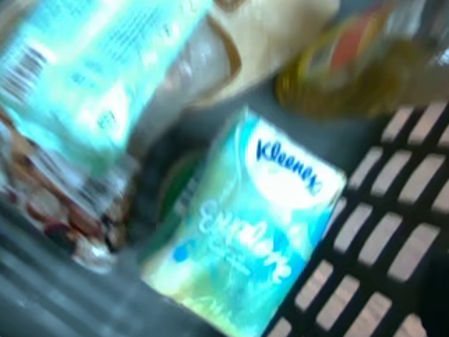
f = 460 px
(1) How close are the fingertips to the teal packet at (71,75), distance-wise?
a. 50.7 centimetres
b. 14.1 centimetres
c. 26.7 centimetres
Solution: b
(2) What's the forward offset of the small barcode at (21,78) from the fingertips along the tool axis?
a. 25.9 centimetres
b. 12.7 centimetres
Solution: b
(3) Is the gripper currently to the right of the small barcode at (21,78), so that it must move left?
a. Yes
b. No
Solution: a
